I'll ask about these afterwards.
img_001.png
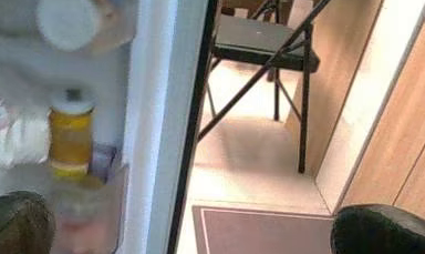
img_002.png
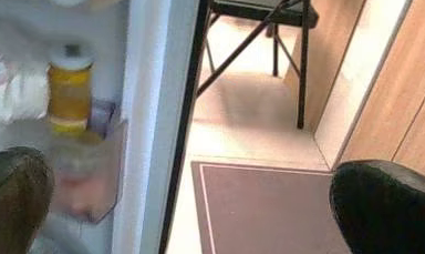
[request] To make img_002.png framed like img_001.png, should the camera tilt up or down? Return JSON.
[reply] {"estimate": "up"}
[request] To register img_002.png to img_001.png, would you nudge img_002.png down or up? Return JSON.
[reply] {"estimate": "down"}
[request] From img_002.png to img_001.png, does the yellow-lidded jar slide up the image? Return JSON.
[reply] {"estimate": "no"}
